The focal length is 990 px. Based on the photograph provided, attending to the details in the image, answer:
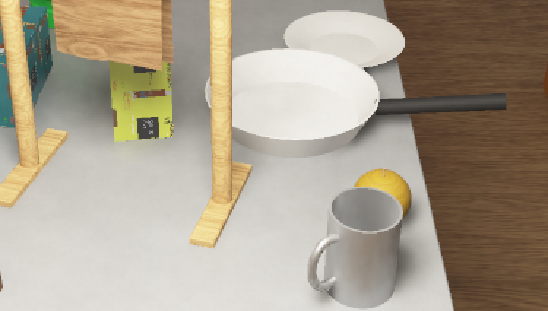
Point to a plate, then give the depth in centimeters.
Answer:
(347, 37), 156.9 centimeters

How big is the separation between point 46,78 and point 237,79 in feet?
0.934

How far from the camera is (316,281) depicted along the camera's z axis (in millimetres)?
1044

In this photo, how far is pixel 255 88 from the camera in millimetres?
1434

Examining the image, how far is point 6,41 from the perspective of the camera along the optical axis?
1.144 metres

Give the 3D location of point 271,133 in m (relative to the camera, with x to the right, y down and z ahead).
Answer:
(-0.004, -0.030, 1.339)

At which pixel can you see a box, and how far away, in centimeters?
(141, 101), 129.2 centimeters

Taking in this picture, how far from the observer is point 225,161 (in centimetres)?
116.0

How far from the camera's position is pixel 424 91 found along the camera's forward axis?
2.923 m

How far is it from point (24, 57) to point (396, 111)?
0.496 metres

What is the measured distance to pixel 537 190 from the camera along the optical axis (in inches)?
99.89

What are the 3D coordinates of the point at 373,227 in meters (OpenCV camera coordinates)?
(0.110, 0.079, 1.103)

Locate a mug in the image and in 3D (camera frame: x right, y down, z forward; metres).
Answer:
(360, 253), at (0.089, 0.101, 1.031)

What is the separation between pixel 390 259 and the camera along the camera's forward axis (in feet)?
3.444

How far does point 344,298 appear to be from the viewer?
1.074 meters

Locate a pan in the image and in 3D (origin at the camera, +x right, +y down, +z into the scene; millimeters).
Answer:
(317, 102), at (63, -75, 1405)

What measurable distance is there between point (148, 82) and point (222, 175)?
189 millimetres
